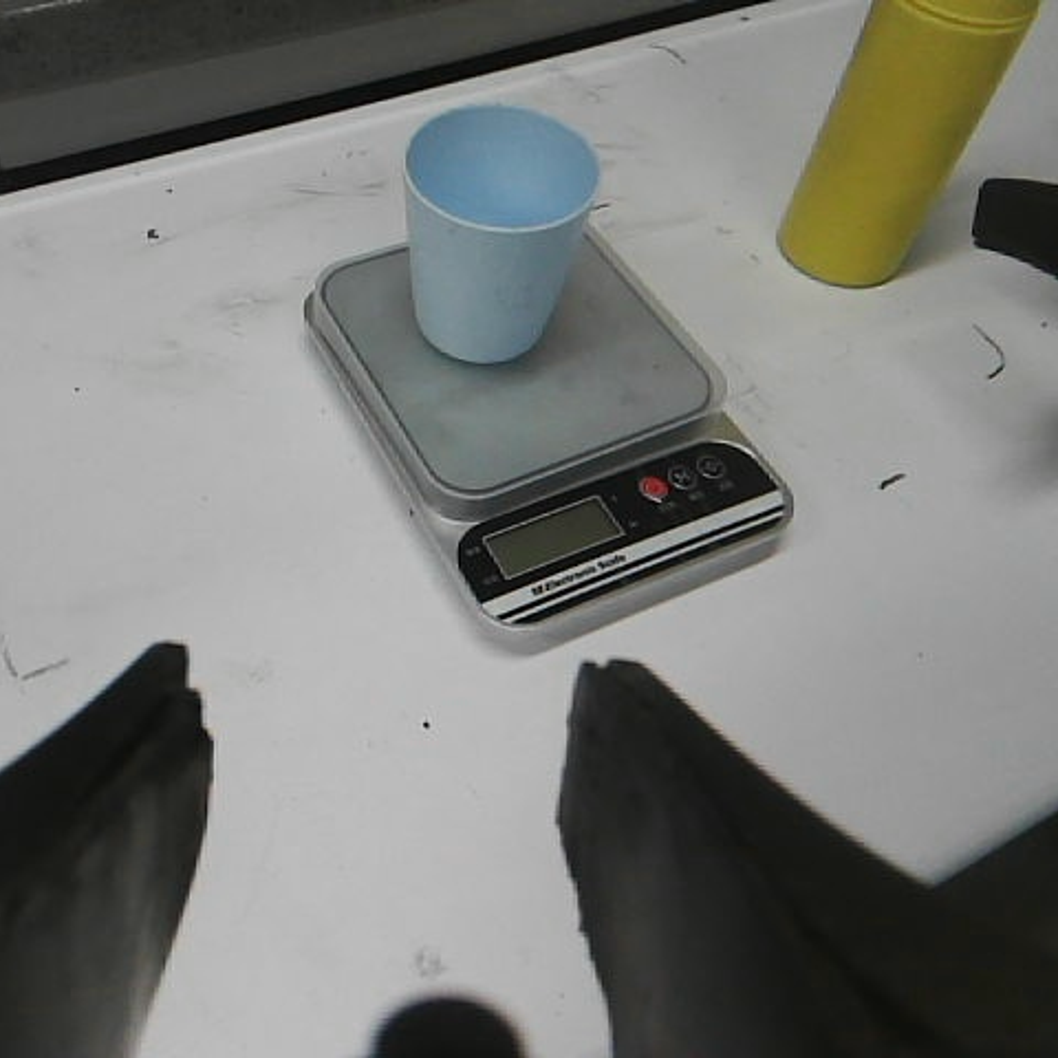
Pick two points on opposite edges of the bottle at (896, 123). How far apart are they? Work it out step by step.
True span ≈ 6.2 cm
Opposite edges: (837, 91), (958, 156)
Apparent span = sqrt((958 - 837)^2 + (156 - 91)^2) = 137 px
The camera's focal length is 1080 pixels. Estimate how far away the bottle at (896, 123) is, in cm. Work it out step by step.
Depth = focal length * true span / apparent span = 1080 * 6.2 / 137 = 48.9 cm
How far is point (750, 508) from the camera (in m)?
0.439
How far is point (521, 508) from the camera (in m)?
0.433
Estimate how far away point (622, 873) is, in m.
0.103
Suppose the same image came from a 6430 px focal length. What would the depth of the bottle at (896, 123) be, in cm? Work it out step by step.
Depth = focal length * true span / apparent span = 6430 * 6.2 / 137 = 291.0 cm
